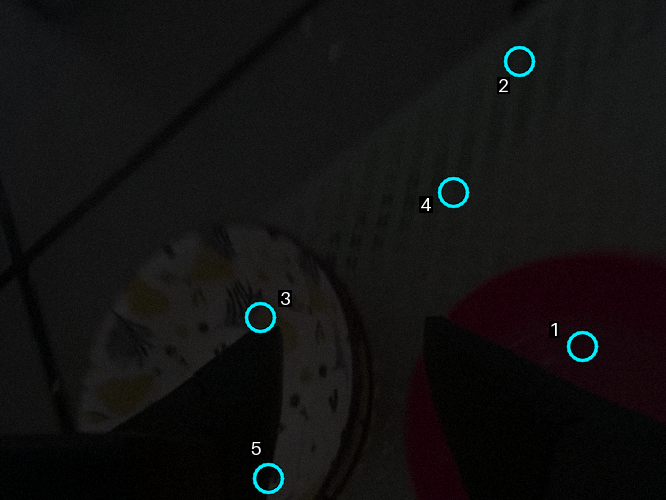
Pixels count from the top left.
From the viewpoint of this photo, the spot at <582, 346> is 0.178 m away.
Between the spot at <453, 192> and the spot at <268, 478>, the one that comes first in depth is the spot at <268, 478>.
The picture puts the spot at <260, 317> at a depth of 0.185 m.
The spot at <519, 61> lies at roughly 0.224 m from the camera.
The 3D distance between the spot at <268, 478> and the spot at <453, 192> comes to 0.165 m.
